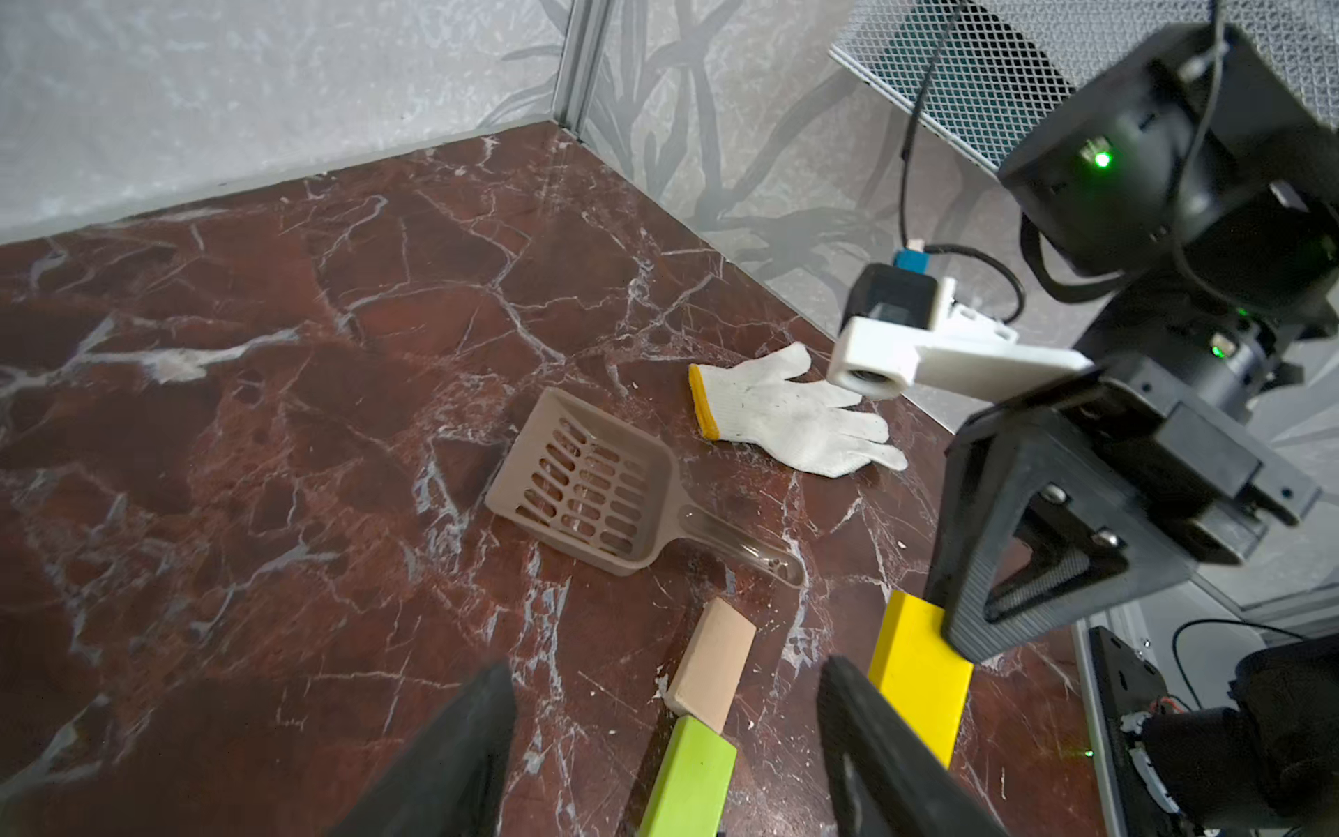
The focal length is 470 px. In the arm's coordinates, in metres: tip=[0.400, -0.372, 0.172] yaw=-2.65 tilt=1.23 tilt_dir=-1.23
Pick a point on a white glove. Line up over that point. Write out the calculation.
White glove: at (750, 405)
Going straight down, the gripper lands at: (528, 779)
Gap right in the picture ≈ 0.137 m
Gap up in the picture ≈ 0.243 m
Picture right, in the arm's axes = (cos(yaw), sin(yaw)) = (cos(-2.65), sin(-2.65)) = (-0.882, -0.472)
Picture up, in the arm's axes = (-sin(yaw), cos(yaw)) = (0.472, -0.882)
Move = gap right · picture right + gap up · picture up = 0.137 · (-0.882, -0.472) + 0.243 · (0.472, -0.882) = (-0.006, -0.279) m
Target = tip + move = (0.400, -0.372) + (-0.006, -0.279) = (0.394, -0.651) m
Length of the move = √((-0.006)² + (-0.279)²) = 0.279 m
Already lined up (within 0.02 m)? 0.279 ≥ 0.02, so no
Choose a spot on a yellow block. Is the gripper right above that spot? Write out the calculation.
Yellow block: at (918, 669)
Going straight down, the gripper lands at: (528, 779)
Gap right in the picture ≈ 0.118 m
Gap up in the picture ≈ 0.024 m
Picture right, in the arm's axes = (cos(yaw), sin(yaw)) = (cos(-2.65), sin(-2.65)) = (-0.882, -0.472)
Picture up, in the arm's axes = (-sin(yaw), cos(yaw)) = (0.472, -0.882)
Move = gap right · picture right + gap up · picture up = 0.118 · (-0.882, -0.472) + 0.024 · (0.472, -0.882) = (-0.093, -0.077) m
Target = tip + move = (0.400, -0.372) + (-0.093, -0.077) = (0.307, -0.449) m
Length of the move = √((-0.093)² + (-0.077)²) = 0.121 m
Lined up (within 0.02 m)? 0.121 ≥ 0.02, so no
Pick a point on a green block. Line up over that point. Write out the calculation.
Green block: at (685, 806)
Going straight down, the gripper lands at: (528, 779)
Gap right in the picture ≈ 0.068 m
Gap up in the picture ≈ -0.008 m
Picture right, in the arm's axes = (cos(yaw), sin(yaw)) = (cos(-2.65), sin(-2.65)) = (-0.882, -0.472)
Picture up, in the arm's axes = (-sin(yaw), cos(yaw)) = (0.472, -0.882)
Move = gap right · picture right + gap up · picture up = 0.068 · (-0.882, -0.472) + (-0.008) · (0.472, -0.882) = (-0.064, -0.025) m
Target = tip + move = (0.400, -0.372) + (-0.064, -0.025) = (0.336, -0.397) m
Length of the move = √((-0.064)² + (-0.025)²) = 0.069 m
Already lined up (within 0.02 m)? 0.069 ≥ 0.02, so no
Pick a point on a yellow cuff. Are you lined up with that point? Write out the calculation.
Yellow cuff: at (708, 428)
Going straight down, the gripper lands at: (528, 779)
Gap right in the picture ≈ 0.095 m
Gap up in the picture ≈ 0.207 m
Picture right, in the arm's axes = (cos(yaw), sin(yaw)) = (cos(-2.65), sin(-2.65)) = (-0.882, -0.472)
Picture up, in the arm's axes = (-sin(yaw), cos(yaw)) = (0.472, -0.882)
Move = gap right · picture right + gap up · picture up = 0.095 · (-0.882, -0.472) + 0.207 · (0.472, -0.882) = (0.014, -0.227) m
Target = tip + move = (0.400, -0.372) + (0.014, -0.227) = (0.414, -0.599) m
Length of the move = √(0.014² + (-0.227)²) = 0.227 m
Lined up (within 0.02 m)? 0.227 ≥ 0.02, so no
